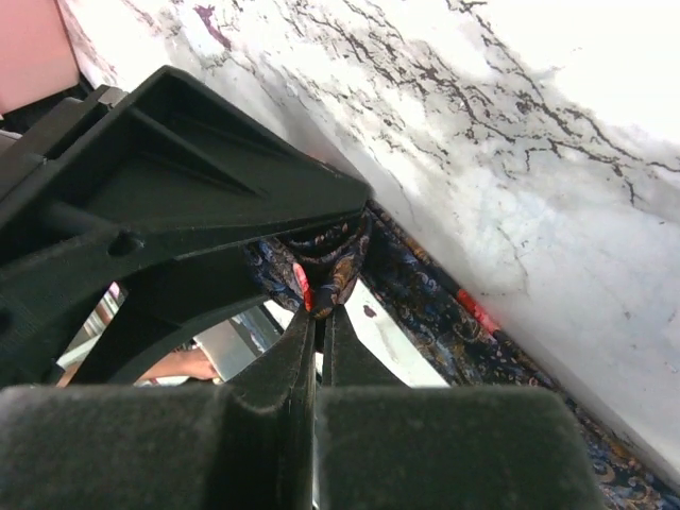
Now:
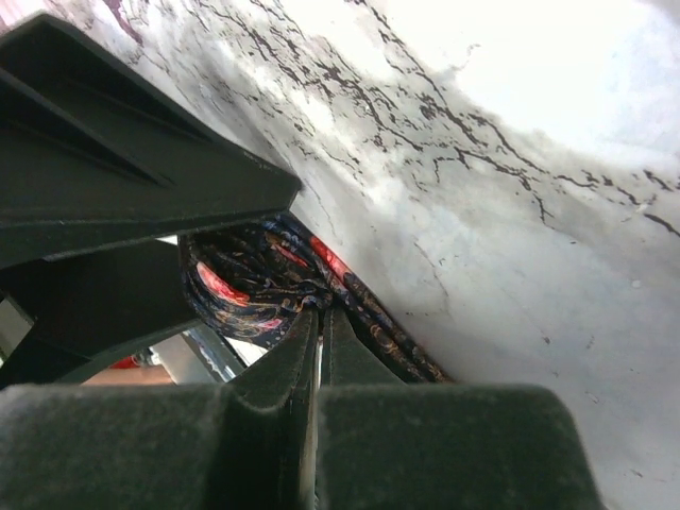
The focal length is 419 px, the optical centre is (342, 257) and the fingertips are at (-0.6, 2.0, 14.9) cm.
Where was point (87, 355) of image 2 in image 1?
[179, 322]
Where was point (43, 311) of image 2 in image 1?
[136, 287]
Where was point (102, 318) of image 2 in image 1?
[194, 293]
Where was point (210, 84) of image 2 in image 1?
[298, 84]
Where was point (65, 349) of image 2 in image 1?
[159, 317]
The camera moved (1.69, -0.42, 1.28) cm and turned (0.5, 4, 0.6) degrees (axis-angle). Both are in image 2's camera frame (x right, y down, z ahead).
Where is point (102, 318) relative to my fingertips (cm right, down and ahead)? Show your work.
Match in image 1: (194, 293)
Lens distortion: small
With the camera's turn undone = (194, 293) rotated by (-0.5, -4, -0.6) degrees = (160, 299)
Parallax in x = 160 - 102 = 58 px
Pixels from centre = 160 - 342 = -182 px
Depth = (focal length * move right - pixels from centre * move ahead) / parallax = (419 * 1.69 - (-182) * 1.28) / 58 = (708.11 - (-232.96)) / 58 = 941.07 / 58 = 16.2 cm
Right of the camera = (x - centre x) * depth / focal length = (102 - 342) * 16.2 / 419 = -9.3 cm
Down from the camera = (y - centre y) * depth / focal length = (318 - 257) * 16.2 / 419 = 2.4 cm
Offset = (right, down, depth) - fingertips = (-9.3, 2.4, 16.2) - (-0.6, 2.0, 14.9) = (-8.7, 0.4, 1.3) cm
If I closed now, would that point be between the fingertips? no
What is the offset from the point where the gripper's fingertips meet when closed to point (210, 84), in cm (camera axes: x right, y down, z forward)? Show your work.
Match in image 1: (298, 84)
Lens distortion: small
With the camera's turn undone = (298, 84) rotated by (-0.5, -4, -0.6) degrees = (267, 87)
Parallax in x = 267 - 210 = 57 px
Pixels from centre = 267 - 342 = -75 px
Depth = (focal length * move right - pixels from centre * move ahead) / parallax = (419 * 1.69 - (-75) * 1.28) / 57 = (708.11 - (-96)) / 57 = 804.11 / 57 = 14.1 cm
Right of the camera = (x - centre x) * depth / focal length = (210 - 342) * 14.1 / 419 = -4.4 cm
Down from the camera = (y - centre y) * depth / focal length = (84 - 257) * 14.1 / 419 = -5.8 cm
Offset = (right, down, depth) - fingertips = (-4.4, -5.8, 14.1) - (-0.6, 2.0, 14.9) = (-3.8, -7.8, -0.8) cm
If I closed now, would that point be between the fingertips? no
